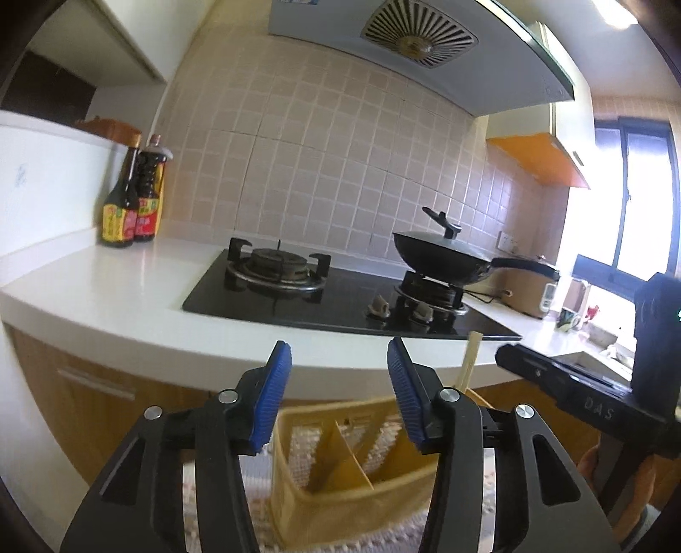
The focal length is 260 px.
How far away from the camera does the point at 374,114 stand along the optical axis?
76.7 centimetres

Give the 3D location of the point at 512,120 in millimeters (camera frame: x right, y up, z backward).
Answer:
(715, 670, -754)

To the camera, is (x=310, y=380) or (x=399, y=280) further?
(x=399, y=280)

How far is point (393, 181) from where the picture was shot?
860mm

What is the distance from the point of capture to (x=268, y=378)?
0.091 m

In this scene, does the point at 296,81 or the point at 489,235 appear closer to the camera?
the point at 296,81

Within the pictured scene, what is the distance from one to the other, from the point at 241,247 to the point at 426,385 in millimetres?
543

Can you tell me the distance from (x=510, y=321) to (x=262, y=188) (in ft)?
2.950

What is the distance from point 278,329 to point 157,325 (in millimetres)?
157

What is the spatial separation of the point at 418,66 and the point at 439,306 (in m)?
0.852

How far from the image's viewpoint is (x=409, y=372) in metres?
0.093

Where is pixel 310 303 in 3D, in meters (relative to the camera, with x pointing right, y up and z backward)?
(-0.051, -0.037, -0.449)

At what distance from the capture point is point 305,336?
0.334 m

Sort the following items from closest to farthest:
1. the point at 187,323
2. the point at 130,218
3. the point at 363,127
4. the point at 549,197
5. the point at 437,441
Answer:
the point at 437,441 → the point at 187,323 → the point at 130,218 → the point at 363,127 → the point at 549,197

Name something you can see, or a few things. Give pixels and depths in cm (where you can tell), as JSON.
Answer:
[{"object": "black gas hob", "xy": [341, 298], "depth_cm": 52.0}, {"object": "yellow divided utensil basket", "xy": [341, 489]}, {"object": "white counter", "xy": [128, 277], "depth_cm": 33.5}]

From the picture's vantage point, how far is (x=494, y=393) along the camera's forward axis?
0.449 m

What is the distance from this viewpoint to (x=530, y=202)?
1.082 m

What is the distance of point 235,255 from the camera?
0.531 m
